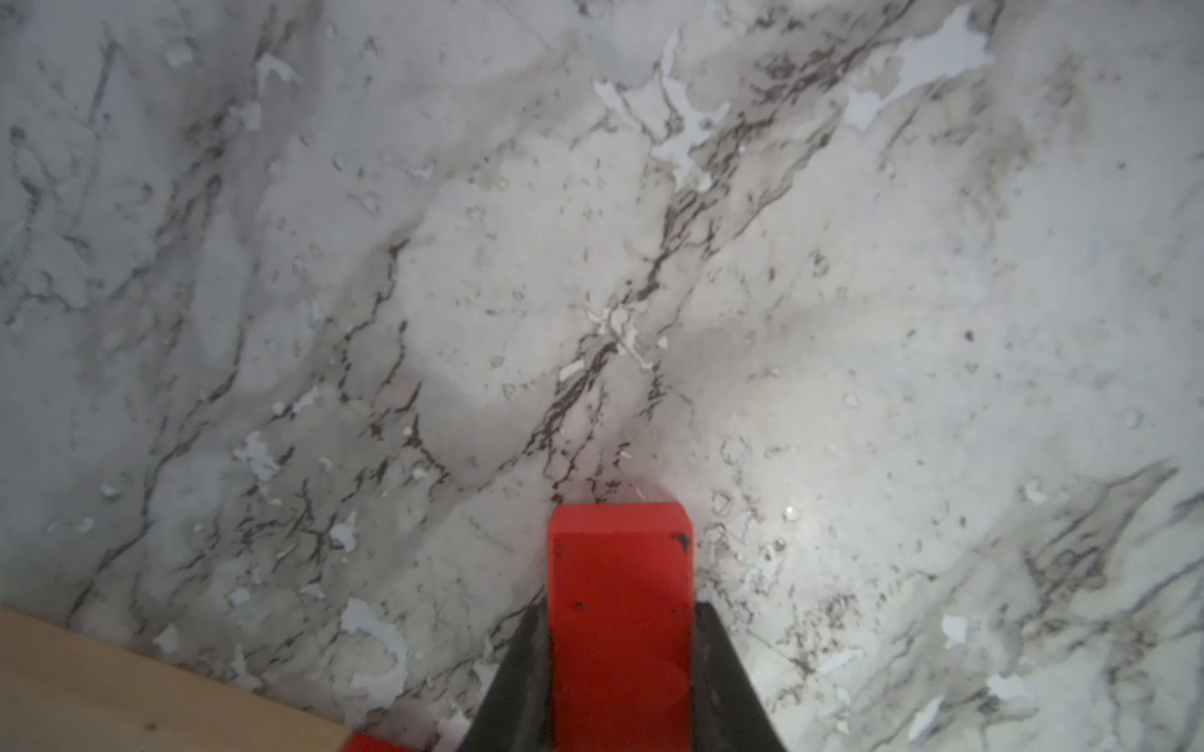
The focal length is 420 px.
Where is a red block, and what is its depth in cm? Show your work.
Location: (621, 549)
Edges: (549, 627), (691, 627)
Size in the image = 691 - 549 = 142 px
Physical size ≈ 2.7 cm
Depth = focal length × physical size / size in the image = 420 × 2.7 / 142 = 8.0 cm
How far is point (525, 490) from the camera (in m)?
0.097
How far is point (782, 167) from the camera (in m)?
0.091
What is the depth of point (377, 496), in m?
0.097
